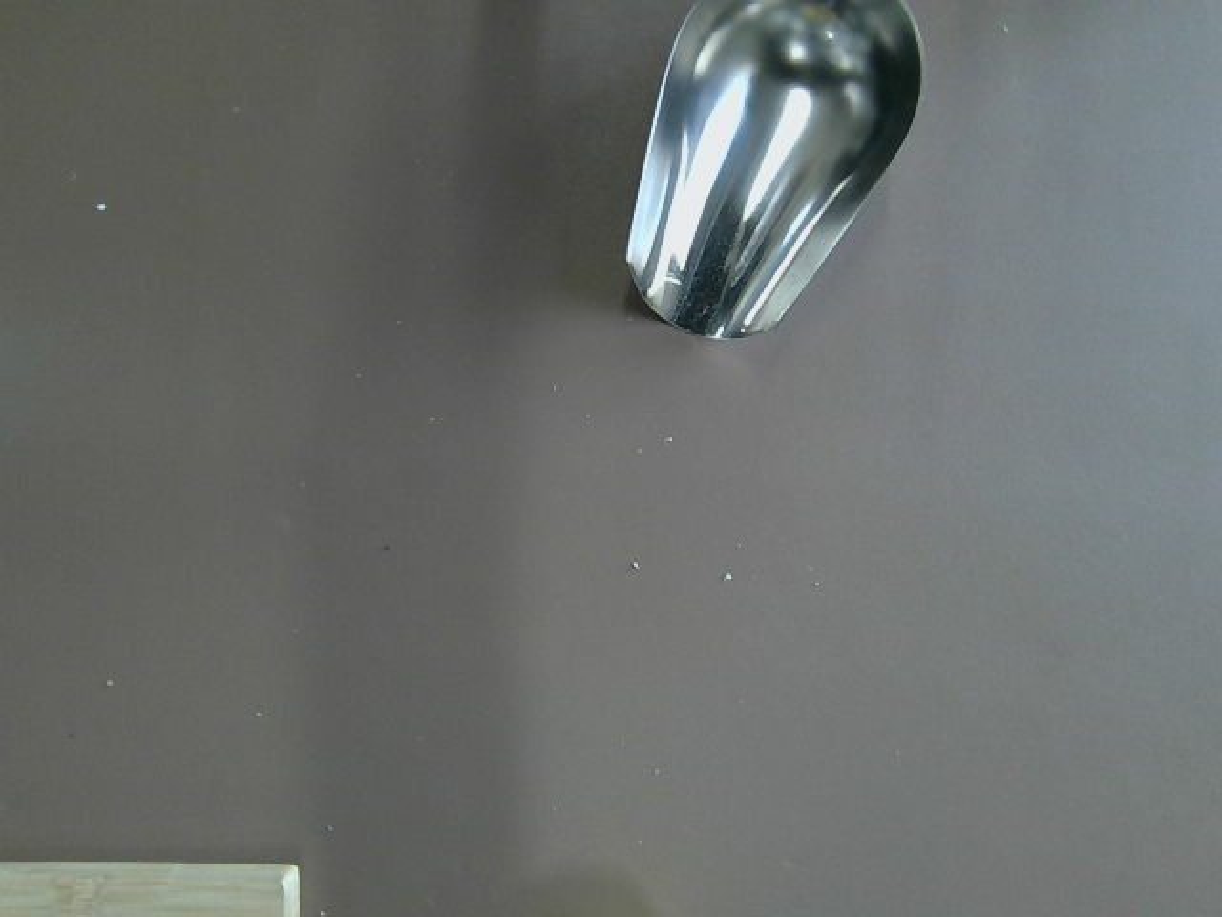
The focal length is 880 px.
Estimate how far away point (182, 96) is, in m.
0.380
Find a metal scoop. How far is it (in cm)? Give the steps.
Location: (787, 106)
Endpoints: (652, 135), (872, 183)
Size in pixels = √((872 - 652)² + (183 - 135)²) = 225 px
Real size ≈ 9.0 cm
Depth = focal length · real size / size in pixels = 880 · 9.0 / 225 = 35.2 cm
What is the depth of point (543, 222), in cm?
38.0
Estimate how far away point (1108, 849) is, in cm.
37.6
